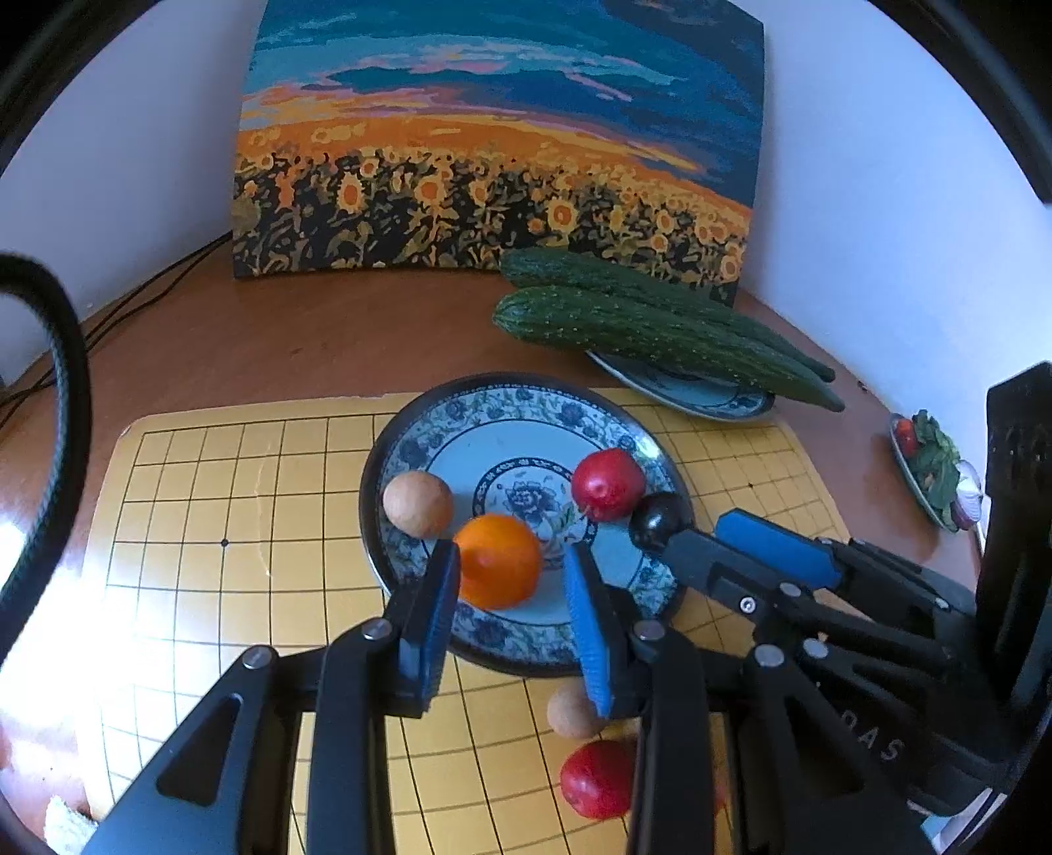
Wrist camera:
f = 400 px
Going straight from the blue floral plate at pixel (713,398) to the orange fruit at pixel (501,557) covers 0.201m.
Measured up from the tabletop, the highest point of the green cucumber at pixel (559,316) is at 0.057m.
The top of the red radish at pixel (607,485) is 0.037m above the tabletop.
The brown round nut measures 0.027m across.
